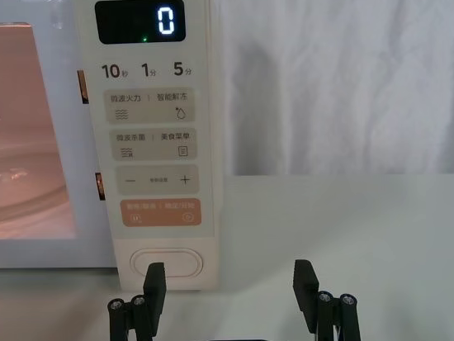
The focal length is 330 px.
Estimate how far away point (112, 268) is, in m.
0.308
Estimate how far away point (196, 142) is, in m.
0.219
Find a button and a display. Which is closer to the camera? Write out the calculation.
Button: at (184, 263), depth ~ 25.7 cm
Display: at (149, 20), depth ~ 19.0 cm
Compare the depths: 19.0 < 25.7
Closer to the camera: display
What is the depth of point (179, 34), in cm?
19.3
